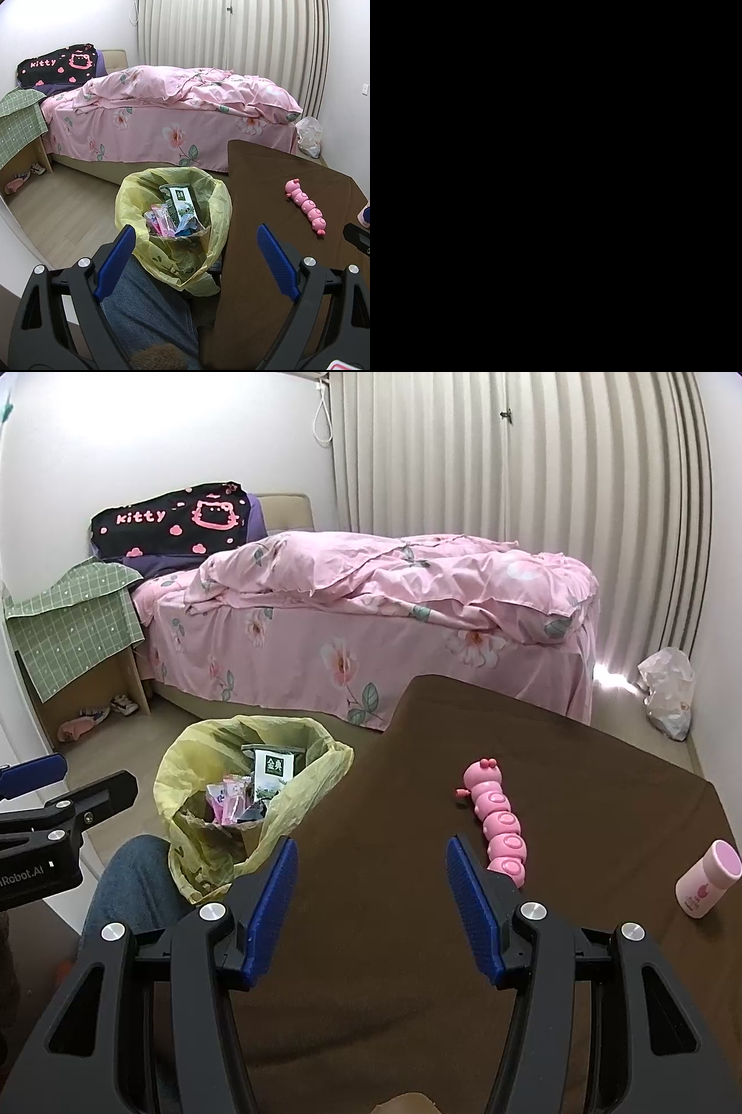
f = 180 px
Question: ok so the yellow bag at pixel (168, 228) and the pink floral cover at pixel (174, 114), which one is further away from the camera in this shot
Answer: As for the yellow bag at pixel (168, 228) and the pink floral cover at pixel (174, 114), the farther away is the pink floral cover.

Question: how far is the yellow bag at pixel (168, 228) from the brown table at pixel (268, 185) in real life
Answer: The brown table at pixel (268, 185) and the yellow bag at pixel (168, 228) are 23.8cm apart.

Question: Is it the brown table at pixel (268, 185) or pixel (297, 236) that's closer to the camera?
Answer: When the brown table at pixel (268, 185) and pixel (297, 236) are compared by distance to the camera, the closer is pixel (297, 236).

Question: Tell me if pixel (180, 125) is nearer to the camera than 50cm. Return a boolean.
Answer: False

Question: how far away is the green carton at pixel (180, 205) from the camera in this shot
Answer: Seen from the camera, the green carton at pixel (180, 205) lies at a depth of 38.2cm.

